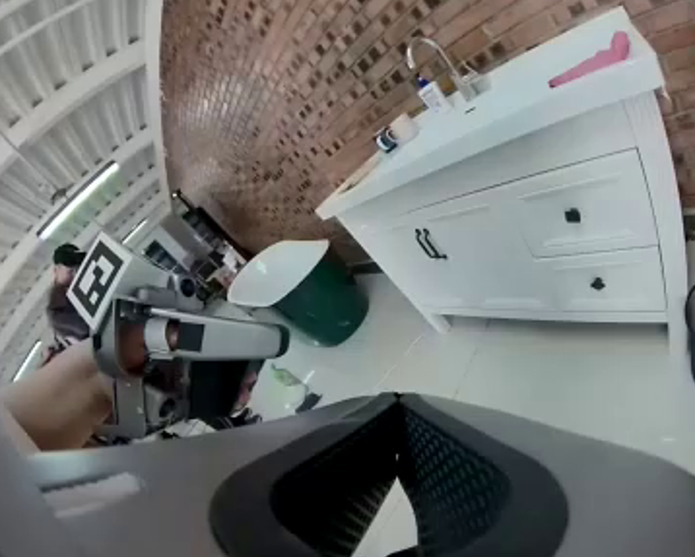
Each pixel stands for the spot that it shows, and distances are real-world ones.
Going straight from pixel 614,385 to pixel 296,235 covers 268.5cm.
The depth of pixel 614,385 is 61.6cm.
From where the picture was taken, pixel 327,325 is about 188.1cm away.
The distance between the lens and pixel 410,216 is 84.7cm.
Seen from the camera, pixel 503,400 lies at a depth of 88.2cm.
